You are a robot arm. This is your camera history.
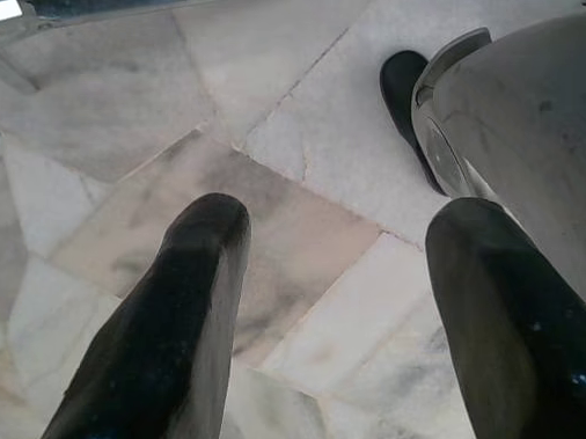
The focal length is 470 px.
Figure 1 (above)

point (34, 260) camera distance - 69.0 cm
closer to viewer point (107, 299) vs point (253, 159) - point (253, 159)
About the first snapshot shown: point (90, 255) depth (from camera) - 67.7 cm
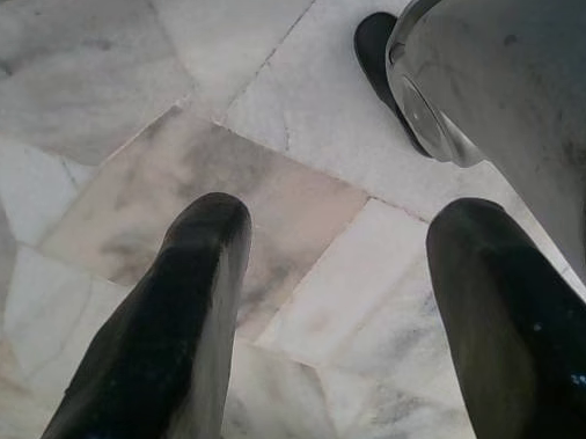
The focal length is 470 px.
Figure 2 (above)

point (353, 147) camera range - 59.6 cm
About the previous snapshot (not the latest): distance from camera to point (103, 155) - 62.4 cm
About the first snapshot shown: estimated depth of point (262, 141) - 60.0 cm
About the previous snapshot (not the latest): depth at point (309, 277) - 65.3 cm
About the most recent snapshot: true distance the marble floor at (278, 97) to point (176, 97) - 12.9 cm
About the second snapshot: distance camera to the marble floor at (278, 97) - 58.1 cm
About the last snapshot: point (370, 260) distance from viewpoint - 64.9 cm
